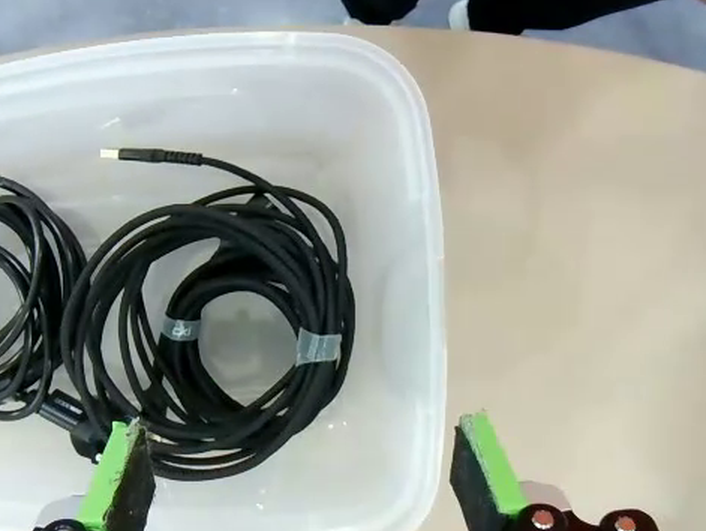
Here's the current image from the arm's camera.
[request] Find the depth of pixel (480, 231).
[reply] Close to 321 mm.
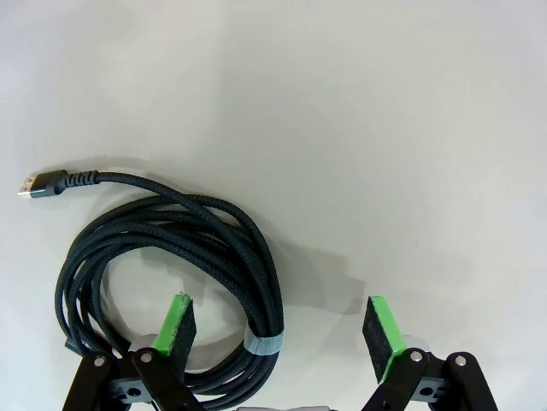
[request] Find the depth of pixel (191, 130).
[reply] Close to 125 mm.
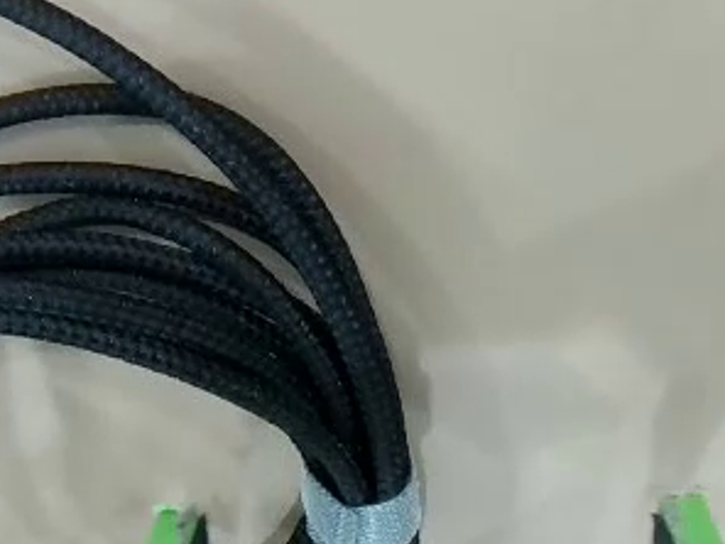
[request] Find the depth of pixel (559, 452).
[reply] Close to 151 mm.
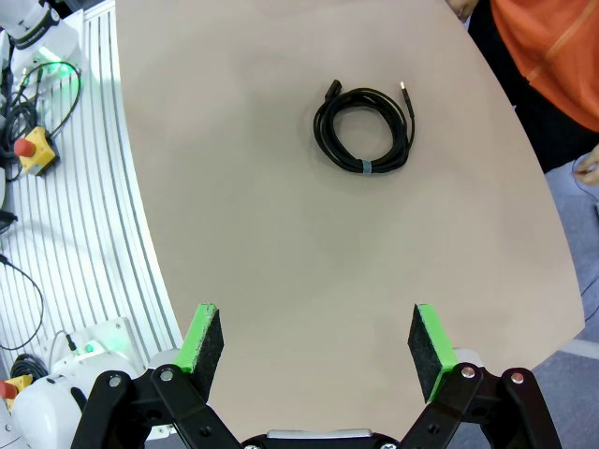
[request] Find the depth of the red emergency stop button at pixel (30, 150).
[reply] Close to 531 mm.
